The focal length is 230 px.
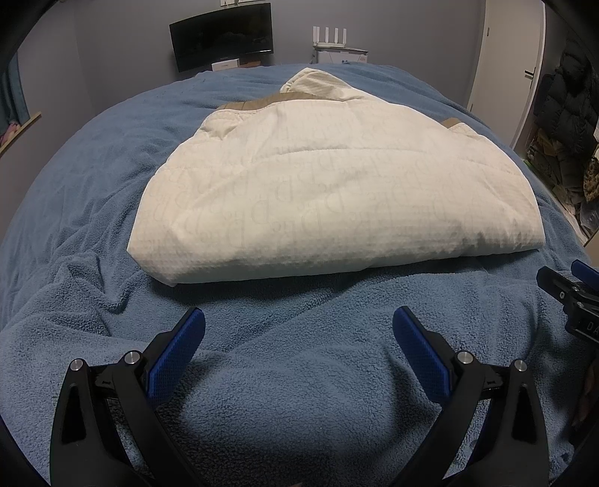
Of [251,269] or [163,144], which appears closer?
[251,269]

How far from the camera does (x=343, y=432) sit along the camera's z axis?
0.312 ft

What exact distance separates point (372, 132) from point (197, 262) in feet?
0.688

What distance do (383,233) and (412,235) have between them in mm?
27

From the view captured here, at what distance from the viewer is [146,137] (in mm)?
344

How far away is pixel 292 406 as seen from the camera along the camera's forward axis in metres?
0.107

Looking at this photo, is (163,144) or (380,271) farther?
(163,144)

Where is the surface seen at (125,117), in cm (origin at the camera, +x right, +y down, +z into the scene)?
(-52.9, -38.9, 46.6)

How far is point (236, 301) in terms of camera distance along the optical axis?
175 mm

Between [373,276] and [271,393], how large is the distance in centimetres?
12.0

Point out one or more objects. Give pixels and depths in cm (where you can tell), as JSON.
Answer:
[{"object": "folded cream padded jacket", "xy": [330, 195], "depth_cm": 16.6}, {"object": "blue blanket", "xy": [94, 180]}]

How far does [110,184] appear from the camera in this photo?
0.901 ft

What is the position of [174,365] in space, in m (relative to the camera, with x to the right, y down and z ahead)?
(-0.052, 0.051, 0.076)

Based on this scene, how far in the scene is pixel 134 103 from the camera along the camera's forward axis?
561 mm

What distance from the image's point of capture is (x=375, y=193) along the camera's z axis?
167 mm

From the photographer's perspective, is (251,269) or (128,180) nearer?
(251,269)

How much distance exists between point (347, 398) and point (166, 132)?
505 mm

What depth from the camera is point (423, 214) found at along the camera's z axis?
16.4cm
